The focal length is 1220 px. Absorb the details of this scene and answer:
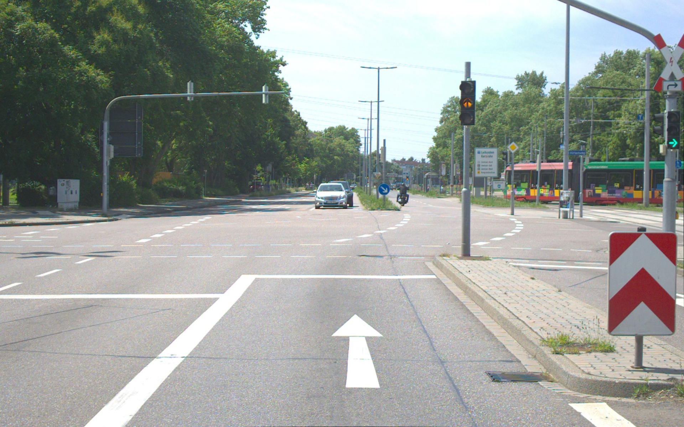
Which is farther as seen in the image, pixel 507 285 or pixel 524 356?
pixel 507 285

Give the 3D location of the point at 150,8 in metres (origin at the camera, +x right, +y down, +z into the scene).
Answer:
(-9.20, -9.72, 59.45)

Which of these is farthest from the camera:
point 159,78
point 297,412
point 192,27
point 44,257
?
point 192,27

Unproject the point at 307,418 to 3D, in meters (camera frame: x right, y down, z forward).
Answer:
(-0.20, 1.33, 7.76)

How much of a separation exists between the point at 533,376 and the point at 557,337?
1.63m

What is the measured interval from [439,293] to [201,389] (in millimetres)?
8097

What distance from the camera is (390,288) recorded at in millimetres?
17244

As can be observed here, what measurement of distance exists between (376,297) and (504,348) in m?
4.95

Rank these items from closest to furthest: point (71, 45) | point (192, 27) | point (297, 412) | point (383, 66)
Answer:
point (297, 412) < point (71, 45) < point (192, 27) < point (383, 66)

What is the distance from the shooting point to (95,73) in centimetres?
5447

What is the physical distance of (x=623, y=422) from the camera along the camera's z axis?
25.6ft

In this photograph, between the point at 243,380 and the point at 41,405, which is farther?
the point at 243,380

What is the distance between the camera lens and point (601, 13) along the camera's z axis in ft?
84.8

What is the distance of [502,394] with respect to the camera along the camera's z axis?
8724mm

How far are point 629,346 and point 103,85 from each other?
4669 centimetres

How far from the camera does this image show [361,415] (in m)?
7.95

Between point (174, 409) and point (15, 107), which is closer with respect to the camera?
point (174, 409)

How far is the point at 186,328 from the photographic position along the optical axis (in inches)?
494

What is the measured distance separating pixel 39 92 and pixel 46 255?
31.4m

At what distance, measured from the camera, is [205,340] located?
11.6 m

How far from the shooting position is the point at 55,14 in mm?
55945

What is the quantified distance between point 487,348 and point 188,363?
2.77m

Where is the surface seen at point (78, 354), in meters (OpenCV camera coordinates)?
(-2.30, 1.27, 10.71)
